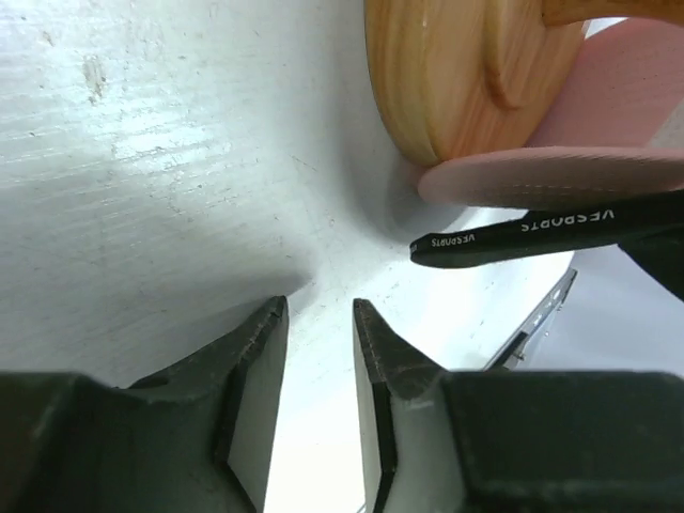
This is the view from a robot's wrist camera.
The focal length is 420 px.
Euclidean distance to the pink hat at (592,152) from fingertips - 0.095 m
